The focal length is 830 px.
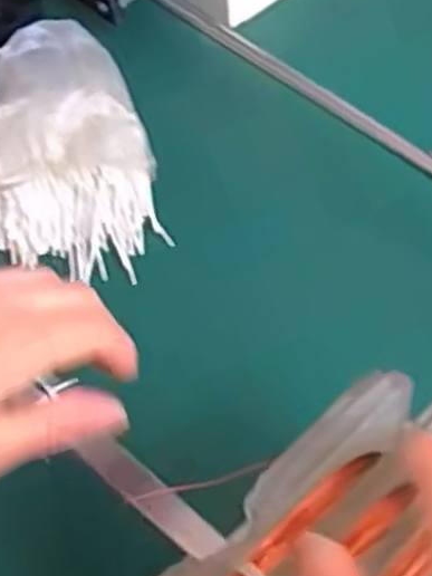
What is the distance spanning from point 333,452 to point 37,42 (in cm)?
39.4

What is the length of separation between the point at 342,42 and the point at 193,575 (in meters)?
0.522

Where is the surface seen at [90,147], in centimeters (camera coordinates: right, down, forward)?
(-8.1, -9.3, 57.4)

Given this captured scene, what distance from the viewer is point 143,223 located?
54.7cm

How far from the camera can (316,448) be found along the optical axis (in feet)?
1.064

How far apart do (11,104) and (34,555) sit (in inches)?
11.66

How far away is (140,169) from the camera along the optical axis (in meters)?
0.563

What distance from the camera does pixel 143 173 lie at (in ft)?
1.855

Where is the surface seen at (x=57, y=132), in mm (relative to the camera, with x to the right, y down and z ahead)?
(-103, -103, 575)

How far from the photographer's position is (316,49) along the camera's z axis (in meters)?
0.698

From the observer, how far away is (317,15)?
69.2 centimetres

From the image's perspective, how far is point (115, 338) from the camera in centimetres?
32.5

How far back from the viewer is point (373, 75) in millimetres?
704

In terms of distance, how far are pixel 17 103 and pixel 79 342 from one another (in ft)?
1.038

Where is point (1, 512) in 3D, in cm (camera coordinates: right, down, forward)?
(-11.5, 12.3, 46.4)

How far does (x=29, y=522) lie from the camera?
468 millimetres
